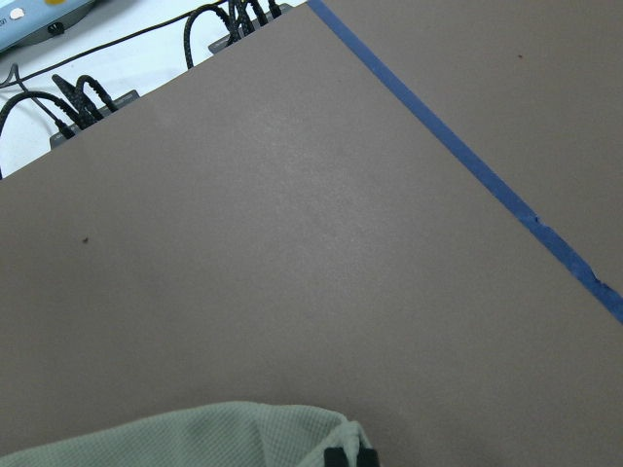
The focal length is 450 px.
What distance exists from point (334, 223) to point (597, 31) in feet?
0.710

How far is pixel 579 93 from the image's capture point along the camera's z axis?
0.273 meters

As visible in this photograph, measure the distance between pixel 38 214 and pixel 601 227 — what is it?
13.01 inches

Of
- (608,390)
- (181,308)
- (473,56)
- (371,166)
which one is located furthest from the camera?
(473,56)

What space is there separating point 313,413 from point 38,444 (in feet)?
0.477

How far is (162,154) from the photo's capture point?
0.294 m

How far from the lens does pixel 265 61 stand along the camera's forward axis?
0.316 meters

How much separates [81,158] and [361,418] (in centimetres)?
24.1

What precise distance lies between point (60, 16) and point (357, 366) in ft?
1.628

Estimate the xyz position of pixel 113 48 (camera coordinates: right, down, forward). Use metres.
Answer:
(-0.213, -0.197, 0.481)

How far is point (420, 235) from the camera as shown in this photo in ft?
0.814

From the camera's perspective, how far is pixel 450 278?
236 mm

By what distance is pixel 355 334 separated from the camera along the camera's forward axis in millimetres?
229

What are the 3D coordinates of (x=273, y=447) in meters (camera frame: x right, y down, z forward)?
(-0.017, 0.094, 0.197)

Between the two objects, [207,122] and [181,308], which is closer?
[181,308]

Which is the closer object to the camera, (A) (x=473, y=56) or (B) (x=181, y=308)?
(B) (x=181, y=308)

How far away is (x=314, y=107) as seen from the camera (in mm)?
294

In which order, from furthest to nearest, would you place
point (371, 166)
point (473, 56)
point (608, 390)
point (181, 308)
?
point (473, 56), point (371, 166), point (181, 308), point (608, 390)

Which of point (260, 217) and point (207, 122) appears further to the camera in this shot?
point (207, 122)

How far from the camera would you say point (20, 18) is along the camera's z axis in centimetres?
48.3

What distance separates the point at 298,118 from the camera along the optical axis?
0.292m

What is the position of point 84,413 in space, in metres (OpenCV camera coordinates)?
(-0.118, 0.093, 0.231)

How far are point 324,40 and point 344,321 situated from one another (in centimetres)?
20.1
